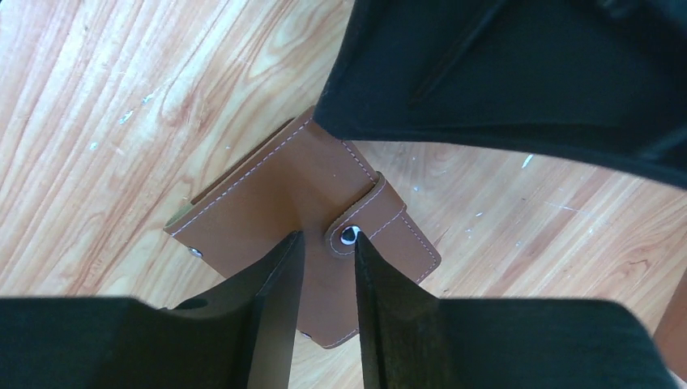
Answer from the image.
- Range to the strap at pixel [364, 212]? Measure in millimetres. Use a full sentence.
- The camera is separated from the strap at pixel [364, 212] by 152 mm.
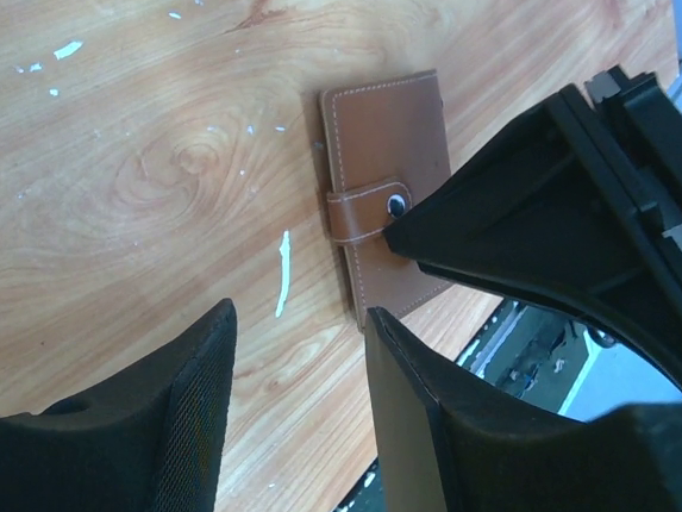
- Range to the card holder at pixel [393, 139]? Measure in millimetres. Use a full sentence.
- The camera is separated from the card holder at pixel [393, 139] by 227 mm.
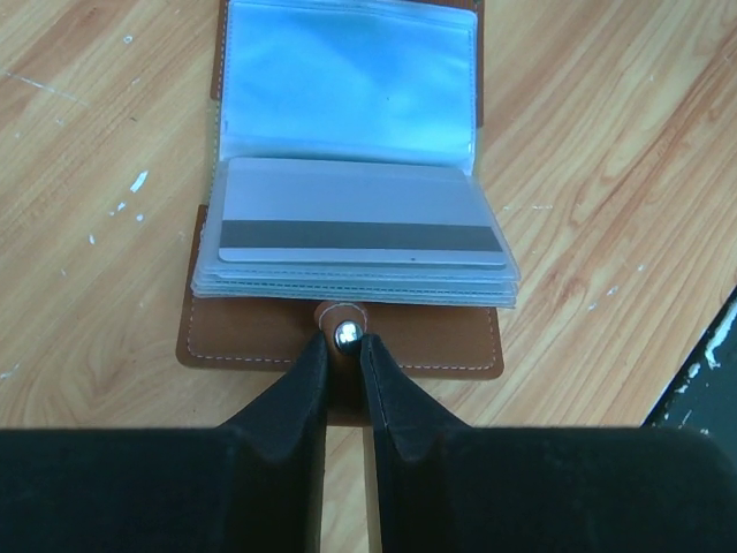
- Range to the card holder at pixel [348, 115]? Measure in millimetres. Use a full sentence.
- The camera is separated from the card holder at pixel [348, 115] by 182 mm.
